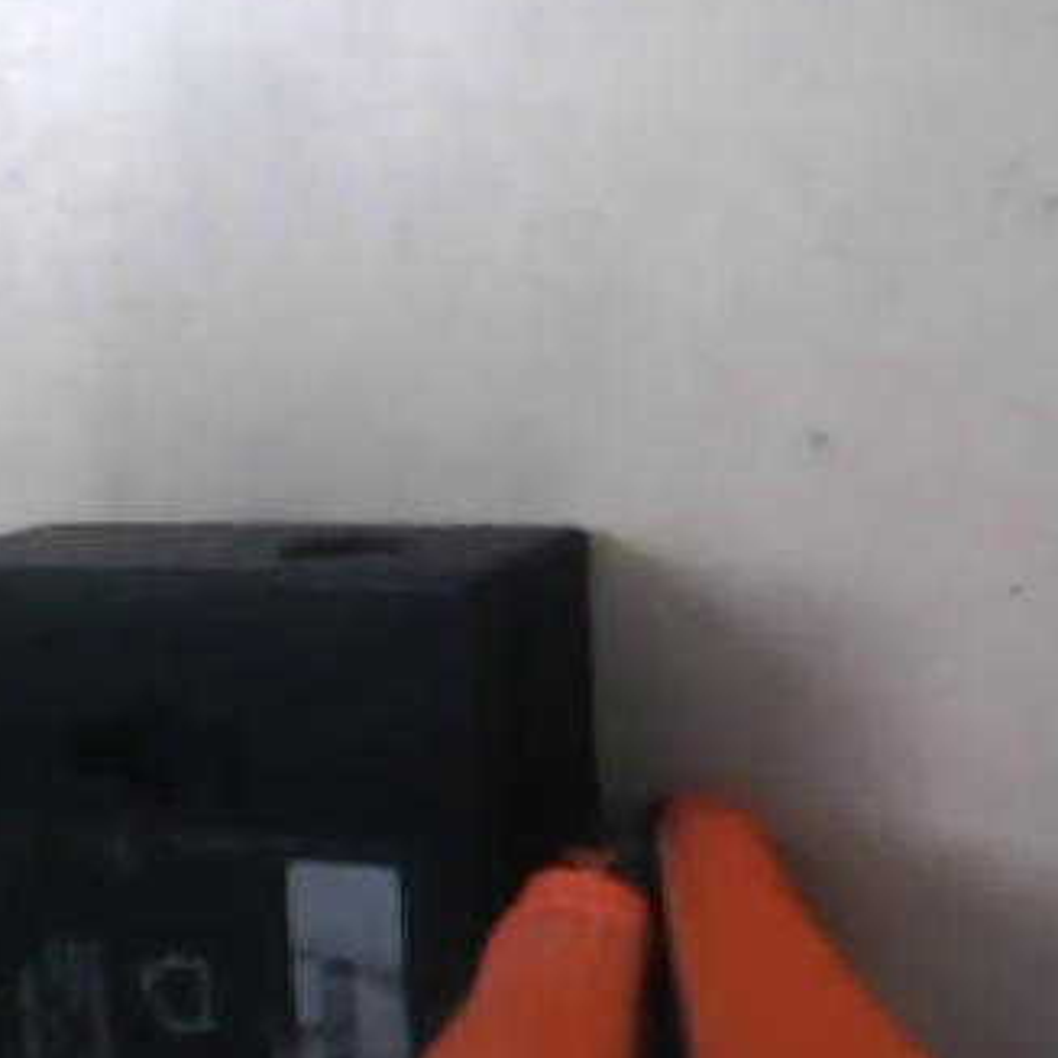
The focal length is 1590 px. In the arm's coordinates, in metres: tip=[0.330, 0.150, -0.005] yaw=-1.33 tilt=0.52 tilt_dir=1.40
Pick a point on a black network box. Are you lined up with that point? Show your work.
Black network box: at (228, 784)
Spot straight below the gripper: (730, 901)
Offset right in the picture ≈ -0.030 m
Offset up in the picture ≈ 0.012 m
Picture right, in the arm's axes = (cos(yaw), sin(yaw)) = (cos(-1.33), sin(-1.33)) = (0.238, -0.971)
Picture up, in the arm's axes = (-sin(yaw), cos(yaw)) = (0.971, 0.238)
Move = offset right × picture right + offset up × picture up = -0.030 × (0.238, -0.971) + 0.012 × (0.971, 0.238) = (0.005, 0.032) m
Goal = tip + move = (0.330, 0.150) + (0.005, 0.032) = (0.335, 0.182) m
Length of the move = √(0.005² + 0.032²) = 0.032 m
Lined up (within 0.02 m)? 0.032 ≥ 0.02, so no
